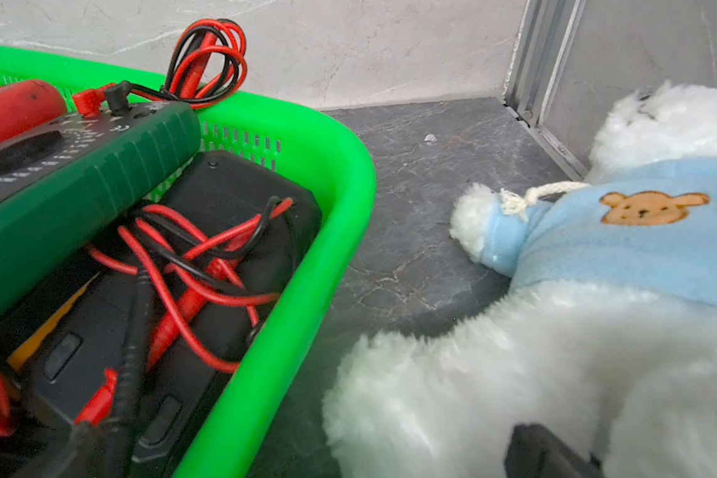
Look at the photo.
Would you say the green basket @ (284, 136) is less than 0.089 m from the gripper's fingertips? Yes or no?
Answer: no
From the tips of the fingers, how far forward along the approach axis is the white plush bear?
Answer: ~0.05 m
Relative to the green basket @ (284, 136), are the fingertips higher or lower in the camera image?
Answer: lower
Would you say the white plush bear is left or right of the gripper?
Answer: right
